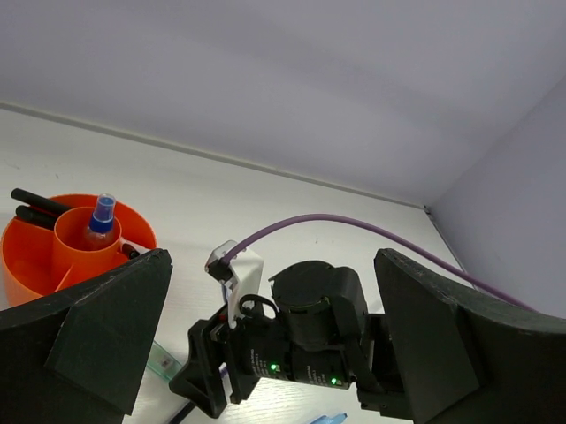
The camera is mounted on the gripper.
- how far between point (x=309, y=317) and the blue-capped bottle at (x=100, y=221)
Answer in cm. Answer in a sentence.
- The real-world distance between point (x=309, y=317) and the blue-capped bottle at (x=100, y=221) is approximately 23.4 cm.
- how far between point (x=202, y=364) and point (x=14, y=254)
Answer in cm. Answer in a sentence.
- The real-world distance between point (x=202, y=364) and point (x=14, y=254) is approximately 23.3 cm.
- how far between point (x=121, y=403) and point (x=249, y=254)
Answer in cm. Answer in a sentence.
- The real-world distance between point (x=121, y=403) and point (x=249, y=254) is approximately 23.7 cm.
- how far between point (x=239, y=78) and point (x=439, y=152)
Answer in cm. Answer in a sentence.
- The real-world distance between point (x=239, y=78) and point (x=439, y=152) is approximately 57.1 cm.
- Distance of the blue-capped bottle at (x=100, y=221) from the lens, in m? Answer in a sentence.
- The distance from the camera to the blue-capped bottle at (x=100, y=221) is 0.347 m.
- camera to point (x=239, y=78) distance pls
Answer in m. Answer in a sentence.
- Along the camera's viewing axis, point (x=239, y=78) is 0.666 m out.
